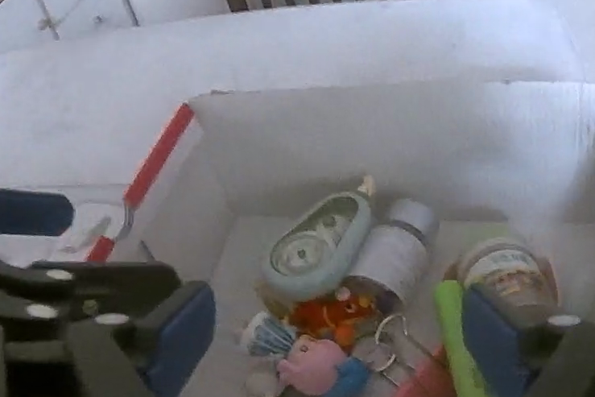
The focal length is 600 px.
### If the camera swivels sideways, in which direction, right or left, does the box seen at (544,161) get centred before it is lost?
right

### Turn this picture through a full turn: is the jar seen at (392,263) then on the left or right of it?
right

